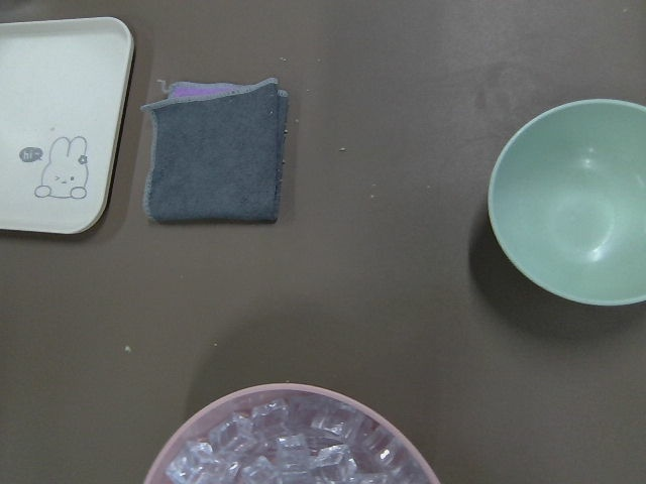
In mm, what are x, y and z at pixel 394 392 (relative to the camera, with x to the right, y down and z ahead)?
(53, 117, 357)

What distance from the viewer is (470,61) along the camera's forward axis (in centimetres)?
38.9

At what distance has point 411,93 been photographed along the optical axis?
39.6 cm

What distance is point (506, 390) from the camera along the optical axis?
340 millimetres

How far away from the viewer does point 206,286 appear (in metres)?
0.407

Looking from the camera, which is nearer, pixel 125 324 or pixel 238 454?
pixel 238 454

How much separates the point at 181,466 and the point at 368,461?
0.397 ft

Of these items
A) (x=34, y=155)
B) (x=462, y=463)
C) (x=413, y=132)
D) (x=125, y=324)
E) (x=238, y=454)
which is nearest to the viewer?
(x=238, y=454)

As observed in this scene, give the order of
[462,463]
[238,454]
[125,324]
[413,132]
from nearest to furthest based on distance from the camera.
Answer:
[238,454], [462,463], [413,132], [125,324]

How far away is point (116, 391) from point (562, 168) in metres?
0.409

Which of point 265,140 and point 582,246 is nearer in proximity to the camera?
point 582,246

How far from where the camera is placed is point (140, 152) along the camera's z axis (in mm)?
446

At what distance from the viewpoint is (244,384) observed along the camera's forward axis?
1.261 ft

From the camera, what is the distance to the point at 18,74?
1.625 ft

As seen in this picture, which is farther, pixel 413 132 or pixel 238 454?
pixel 413 132

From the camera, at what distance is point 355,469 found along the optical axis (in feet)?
1.010

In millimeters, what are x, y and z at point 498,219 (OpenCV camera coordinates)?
(116, -14, 313)

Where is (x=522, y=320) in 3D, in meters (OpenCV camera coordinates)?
(0.147, 0.059, 0.346)

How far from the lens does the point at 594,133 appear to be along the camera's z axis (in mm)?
325

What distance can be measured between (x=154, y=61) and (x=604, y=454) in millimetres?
505

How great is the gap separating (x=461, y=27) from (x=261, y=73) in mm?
180

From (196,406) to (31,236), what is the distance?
0.785 ft

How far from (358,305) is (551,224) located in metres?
0.157
